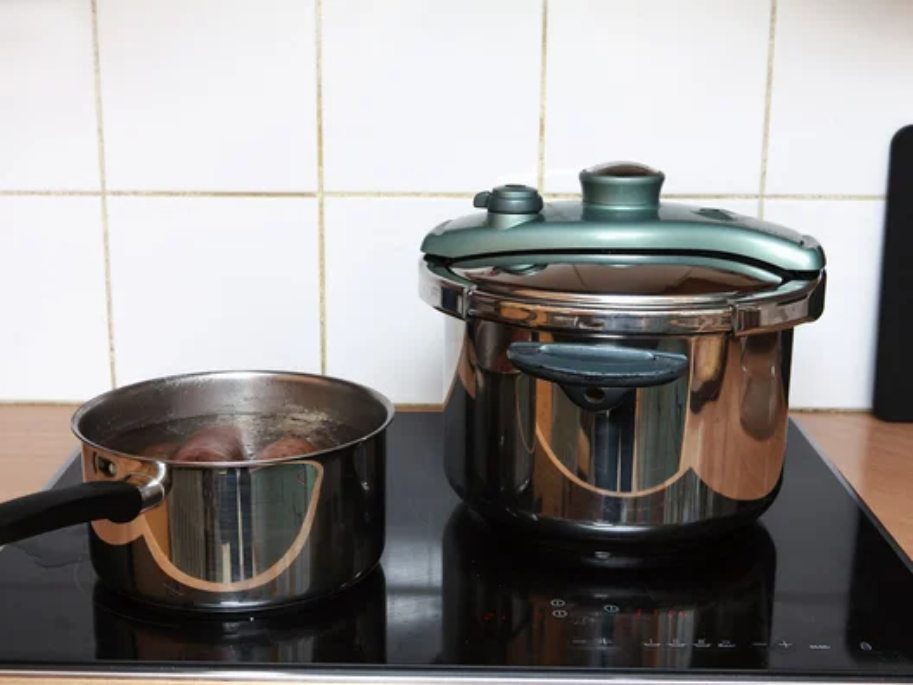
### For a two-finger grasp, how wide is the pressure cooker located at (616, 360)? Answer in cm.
24.4

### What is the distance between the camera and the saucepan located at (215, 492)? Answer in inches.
38.7

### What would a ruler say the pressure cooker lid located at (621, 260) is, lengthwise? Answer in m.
0.250

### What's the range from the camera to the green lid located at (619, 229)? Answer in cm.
109.7

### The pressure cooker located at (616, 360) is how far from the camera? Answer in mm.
1007

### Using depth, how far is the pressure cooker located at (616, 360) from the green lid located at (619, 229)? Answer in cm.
12.2

